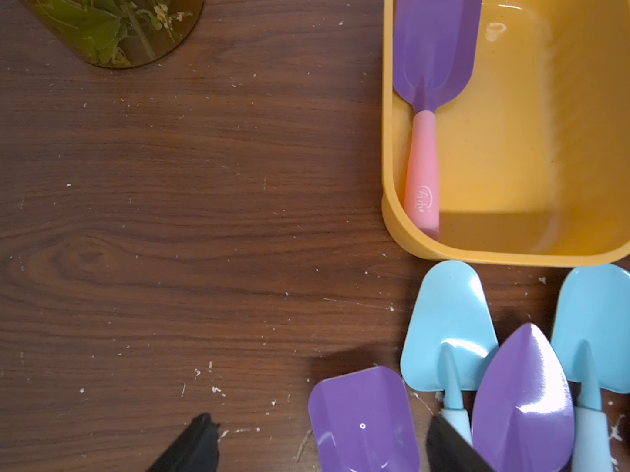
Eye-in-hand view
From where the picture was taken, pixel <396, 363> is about 22cm away.
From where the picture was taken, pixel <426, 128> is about 23cm away.
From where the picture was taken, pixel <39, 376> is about 22cm away.
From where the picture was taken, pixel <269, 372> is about 22cm away.
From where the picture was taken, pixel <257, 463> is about 21cm away.
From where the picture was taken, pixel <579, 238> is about 21cm away.
